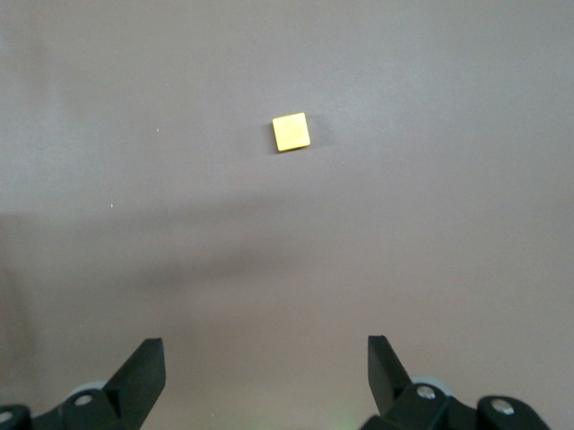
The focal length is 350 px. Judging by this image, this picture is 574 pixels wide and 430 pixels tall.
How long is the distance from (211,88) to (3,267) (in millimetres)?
489

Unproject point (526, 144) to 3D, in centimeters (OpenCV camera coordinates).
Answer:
(39.6, -12.0, 57.3)

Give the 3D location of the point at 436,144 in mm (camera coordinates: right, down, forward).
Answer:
(244, -119, 574)

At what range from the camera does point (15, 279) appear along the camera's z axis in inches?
24.30

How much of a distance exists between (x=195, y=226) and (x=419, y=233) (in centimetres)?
38.7

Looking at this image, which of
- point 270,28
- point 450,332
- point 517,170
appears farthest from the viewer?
point 450,332

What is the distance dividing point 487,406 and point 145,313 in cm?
63.1

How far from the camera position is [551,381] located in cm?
65.3

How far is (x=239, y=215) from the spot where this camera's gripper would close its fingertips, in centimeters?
44.3

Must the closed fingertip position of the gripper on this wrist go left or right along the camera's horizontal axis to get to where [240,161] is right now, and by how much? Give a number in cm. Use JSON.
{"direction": "left", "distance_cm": 7.0}

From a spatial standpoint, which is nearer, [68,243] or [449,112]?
[449,112]

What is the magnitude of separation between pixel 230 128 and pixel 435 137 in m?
0.338

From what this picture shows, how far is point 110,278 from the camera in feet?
2.023

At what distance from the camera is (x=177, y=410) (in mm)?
666

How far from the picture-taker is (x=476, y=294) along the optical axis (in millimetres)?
622

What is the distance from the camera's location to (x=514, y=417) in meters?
0.091

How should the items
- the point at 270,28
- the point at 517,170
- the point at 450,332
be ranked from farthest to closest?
the point at 450,332
the point at 517,170
the point at 270,28

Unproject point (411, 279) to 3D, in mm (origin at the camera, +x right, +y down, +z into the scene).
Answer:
(217, 113, 617)

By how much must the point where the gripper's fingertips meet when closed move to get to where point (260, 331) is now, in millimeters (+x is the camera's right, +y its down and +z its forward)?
(-42, 152, 471)

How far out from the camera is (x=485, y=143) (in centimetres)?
57.3

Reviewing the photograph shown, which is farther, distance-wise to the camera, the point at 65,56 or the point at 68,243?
the point at 68,243

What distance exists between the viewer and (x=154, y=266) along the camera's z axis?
61.3 cm

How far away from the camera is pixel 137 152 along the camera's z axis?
577 mm

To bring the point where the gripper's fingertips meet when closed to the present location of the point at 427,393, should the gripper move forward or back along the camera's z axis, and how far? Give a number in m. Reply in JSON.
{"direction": "back", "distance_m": 0.061}

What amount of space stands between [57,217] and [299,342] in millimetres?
481

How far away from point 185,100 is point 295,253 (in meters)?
0.315

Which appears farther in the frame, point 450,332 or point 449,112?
point 450,332
